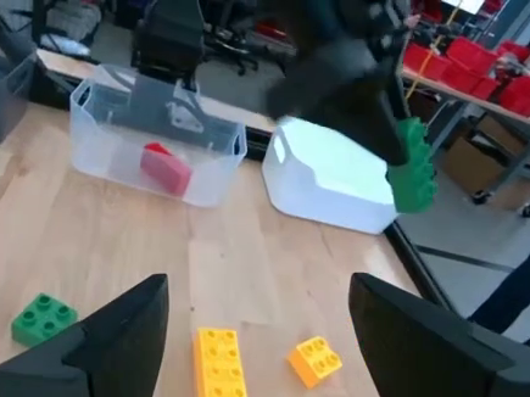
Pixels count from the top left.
If we cropped this photo down to only its left half, would the green block at pixel (45, 317) still be in it?
yes
Tapping the red block at pixel (165, 168) on its left side as the camera sees it: will that move the red block at pixel (165, 168) away from the green block at pixel (45, 317)?
yes
With pixel x increasing to the right, is the red block at pixel (165, 168)'s x-coordinate minus the image centre's x negative or positive?
negative
Calling sorted(objects, key=lambda o: o.y) on pixel coordinates with y pointing down, which is first, the red block at pixel (165, 168) or the green block at pixel (45, 317)?
the red block
If I tell someone to run a cable straight from the camera to one object, which needs more cable, the green block at pixel (45, 317) or the red block at pixel (165, 168)?
the red block
